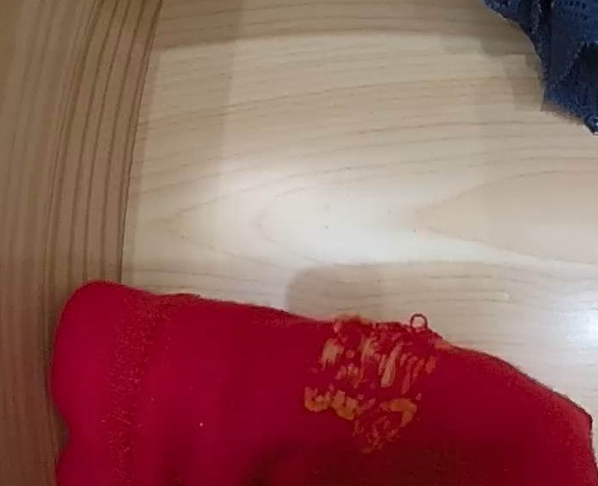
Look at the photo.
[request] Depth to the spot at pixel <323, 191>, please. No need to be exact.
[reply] ~0.14m.
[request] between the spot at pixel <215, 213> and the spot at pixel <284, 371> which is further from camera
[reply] The spot at pixel <215, 213>.
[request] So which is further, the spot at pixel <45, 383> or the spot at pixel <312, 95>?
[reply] The spot at pixel <312, 95>.
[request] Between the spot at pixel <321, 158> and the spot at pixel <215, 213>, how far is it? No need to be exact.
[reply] ~0.03m.
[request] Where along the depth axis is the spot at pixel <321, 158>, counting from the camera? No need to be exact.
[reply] ~0.14m.
